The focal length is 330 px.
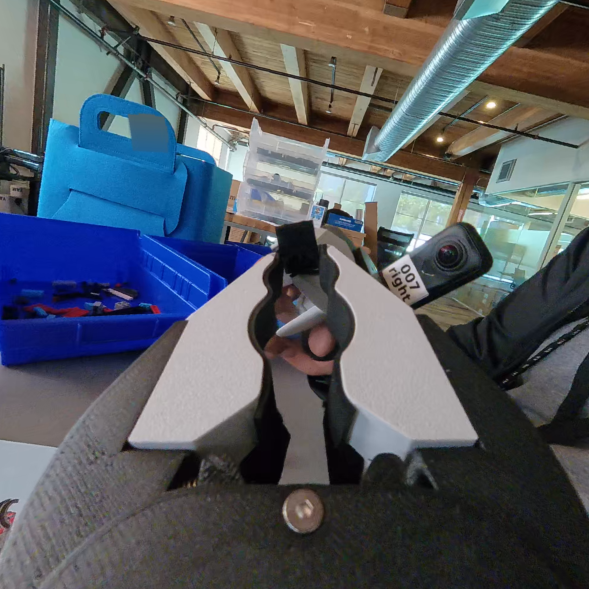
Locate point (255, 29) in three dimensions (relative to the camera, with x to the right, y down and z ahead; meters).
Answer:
(-0.423, -2.876, 3.521)

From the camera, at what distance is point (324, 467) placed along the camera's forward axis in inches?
11.59

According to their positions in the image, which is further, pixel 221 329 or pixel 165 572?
pixel 221 329

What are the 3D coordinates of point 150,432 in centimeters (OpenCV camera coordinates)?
(-2.9, 2.7, 6.7)

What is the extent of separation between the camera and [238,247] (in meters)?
0.752

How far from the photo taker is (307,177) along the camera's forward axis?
1.887 m

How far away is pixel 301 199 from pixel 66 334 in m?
1.643

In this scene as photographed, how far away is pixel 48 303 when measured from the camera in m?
0.465

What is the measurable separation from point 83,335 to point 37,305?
0.536ft

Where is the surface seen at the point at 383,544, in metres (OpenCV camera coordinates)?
(0.013, 0.035, 0.047)

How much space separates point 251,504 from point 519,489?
45mm

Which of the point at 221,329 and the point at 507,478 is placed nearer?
the point at 507,478

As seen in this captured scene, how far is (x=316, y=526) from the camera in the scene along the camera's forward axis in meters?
0.050

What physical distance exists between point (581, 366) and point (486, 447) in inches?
11.03

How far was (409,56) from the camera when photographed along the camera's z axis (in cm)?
332.8

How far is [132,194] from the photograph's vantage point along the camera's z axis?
63.6 centimetres

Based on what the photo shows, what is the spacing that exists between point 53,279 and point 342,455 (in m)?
0.529

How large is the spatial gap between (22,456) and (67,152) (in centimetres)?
60.2

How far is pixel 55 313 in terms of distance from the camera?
1.425 ft

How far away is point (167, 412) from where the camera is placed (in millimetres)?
70
